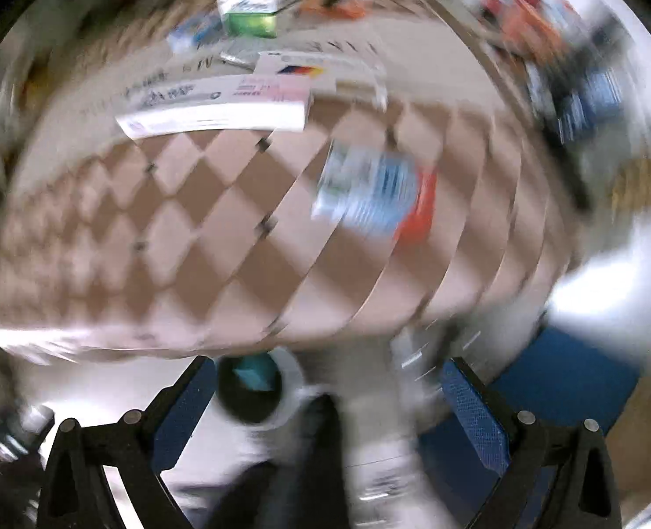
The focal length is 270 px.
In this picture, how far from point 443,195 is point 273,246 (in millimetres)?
164

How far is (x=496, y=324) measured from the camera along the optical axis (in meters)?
0.512

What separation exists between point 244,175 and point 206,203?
0.139ft

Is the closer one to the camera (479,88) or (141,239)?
(141,239)

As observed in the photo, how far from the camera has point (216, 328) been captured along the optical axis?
0.207 meters

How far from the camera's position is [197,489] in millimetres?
737

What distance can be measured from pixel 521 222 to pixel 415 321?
16.8 cm

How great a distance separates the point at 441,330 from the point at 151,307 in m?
0.504

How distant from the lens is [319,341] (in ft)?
0.729

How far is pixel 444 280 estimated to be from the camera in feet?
0.732

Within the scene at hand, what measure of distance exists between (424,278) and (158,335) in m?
0.242

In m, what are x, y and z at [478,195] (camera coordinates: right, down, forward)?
(0.156, -0.073, 0.241)

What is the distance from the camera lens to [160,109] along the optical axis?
0.718 ft

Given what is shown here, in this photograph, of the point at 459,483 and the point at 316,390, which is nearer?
the point at 459,483

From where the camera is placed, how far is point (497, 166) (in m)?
0.252

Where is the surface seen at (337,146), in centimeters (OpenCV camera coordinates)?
(1.1, -11.1, 23.8)

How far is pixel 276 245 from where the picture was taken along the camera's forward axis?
8.64 inches

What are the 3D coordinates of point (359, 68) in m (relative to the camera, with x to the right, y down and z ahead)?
(0.040, -0.242, 0.268)

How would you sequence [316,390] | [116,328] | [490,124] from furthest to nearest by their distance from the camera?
[316,390] → [490,124] → [116,328]

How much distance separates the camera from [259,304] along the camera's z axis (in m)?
0.210

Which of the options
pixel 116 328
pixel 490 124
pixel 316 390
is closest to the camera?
pixel 116 328

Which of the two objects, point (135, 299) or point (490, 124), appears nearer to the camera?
point (135, 299)

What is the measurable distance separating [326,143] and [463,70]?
278 millimetres
